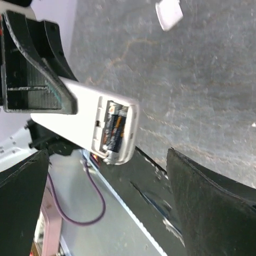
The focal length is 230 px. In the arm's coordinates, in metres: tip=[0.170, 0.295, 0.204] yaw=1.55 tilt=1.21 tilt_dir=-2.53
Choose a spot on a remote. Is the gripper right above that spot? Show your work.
Remote: at (81, 106)
Where the gripper would land: (255, 140)
Error right in the picture: about -0.055 m
Error up in the picture: about 0.034 m
Picture right, in the arm's axes = (cos(yaw), sin(yaw)) = (cos(1.55), sin(1.55)) = (0.021, 1.000)
Picture up, in the arm's axes = (-sin(yaw), cos(yaw)) = (-1.000, 0.021)
Move = error right * picture right + error up * picture up = -0.055 * (0.021, 1.000) + 0.034 * (-1.000, 0.021) = (-0.035, -0.054) m
Goal = tip + move = (0.170, 0.295) + (-0.035, -0.054) = (0.135, 0.241) m
Length of the move = sqrt((-0.035)^2 + (-0.054)^2) = 0.064 m
Lined up (within 0.02 m)? 0.064 >= 0.02, so no
